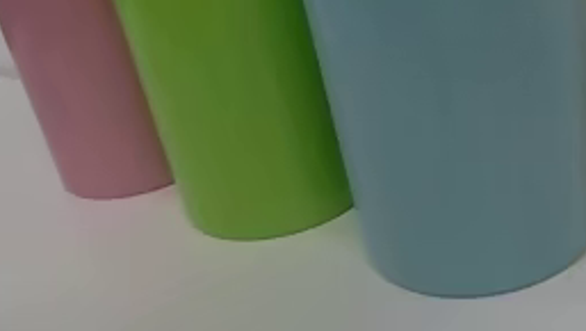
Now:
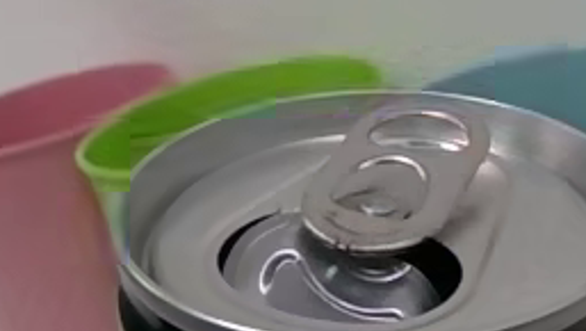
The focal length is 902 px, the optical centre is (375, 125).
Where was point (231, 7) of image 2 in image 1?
out of view
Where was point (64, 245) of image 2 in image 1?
[78, 12]
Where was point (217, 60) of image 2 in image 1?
out of view
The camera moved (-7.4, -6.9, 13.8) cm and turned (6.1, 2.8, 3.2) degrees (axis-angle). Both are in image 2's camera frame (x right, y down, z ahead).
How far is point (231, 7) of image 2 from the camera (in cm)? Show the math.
In image 1: out of view, so can't triangulate
Depth ≈ 57.8 cm
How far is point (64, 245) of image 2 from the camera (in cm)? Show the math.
In image 1: (78, 12)
Lens distortion: small
Corrected for the turn = (78, 12) rotated by (-6.1, -2.8, -3.2) degrees = (27, 126)
Parallax in y = 126 - 245 = -119 px
Pixels from centre = 126 - 125 = 1 px
Depth = (focal length · move down - pixels from centre · move ahead) / parallax = (902 · (-6.9) - 1 · 13.8) / (-119) = (-6223.8 - 13.8) / (-119) = -6237.6 / (-119) = 52.4 cm
